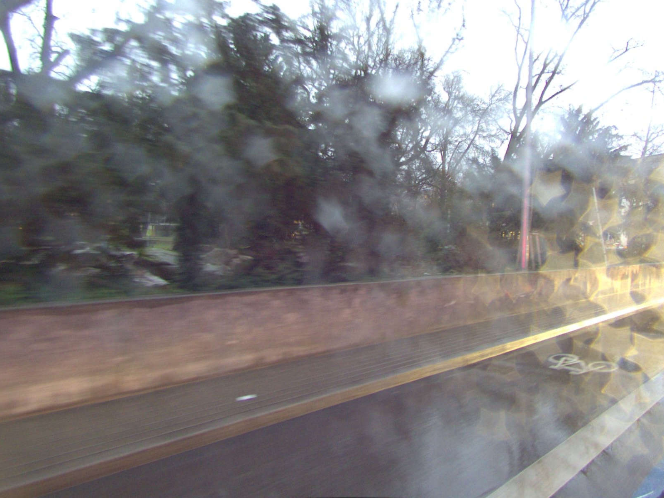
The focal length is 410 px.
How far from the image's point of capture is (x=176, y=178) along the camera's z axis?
21.2ft

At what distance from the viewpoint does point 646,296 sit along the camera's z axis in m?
10.8

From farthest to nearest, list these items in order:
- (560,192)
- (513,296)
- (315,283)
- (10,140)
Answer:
(560,192) > (513,296) > (315,283) > (10,140)

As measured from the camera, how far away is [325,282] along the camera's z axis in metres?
6.76

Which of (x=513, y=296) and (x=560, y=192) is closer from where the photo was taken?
(x=513, y=296)

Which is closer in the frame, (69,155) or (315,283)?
(69,155)

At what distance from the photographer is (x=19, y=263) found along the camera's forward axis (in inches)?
211

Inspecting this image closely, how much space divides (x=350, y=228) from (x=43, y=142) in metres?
4.26

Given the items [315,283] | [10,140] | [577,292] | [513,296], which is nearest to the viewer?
[10,140]

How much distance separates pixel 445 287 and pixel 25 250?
5.47 meters

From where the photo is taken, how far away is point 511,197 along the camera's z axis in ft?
55.0

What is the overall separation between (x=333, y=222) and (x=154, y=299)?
120 inches

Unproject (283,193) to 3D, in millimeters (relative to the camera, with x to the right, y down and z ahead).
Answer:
(-743, -834, 6418)

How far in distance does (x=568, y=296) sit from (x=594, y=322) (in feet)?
4.86

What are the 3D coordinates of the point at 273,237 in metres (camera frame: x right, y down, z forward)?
(-0.89, -0.17, 6.36)

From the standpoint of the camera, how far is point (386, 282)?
7.45m

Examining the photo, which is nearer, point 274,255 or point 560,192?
point 274,255

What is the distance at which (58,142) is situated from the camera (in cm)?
505

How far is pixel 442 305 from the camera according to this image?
21.2 feet

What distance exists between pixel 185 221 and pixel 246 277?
2.53m

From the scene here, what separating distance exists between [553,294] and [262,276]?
21.4ft

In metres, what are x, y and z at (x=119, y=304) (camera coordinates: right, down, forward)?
(-2.69, 0.68, 5.39)

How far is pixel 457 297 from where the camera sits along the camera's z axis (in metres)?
6.71
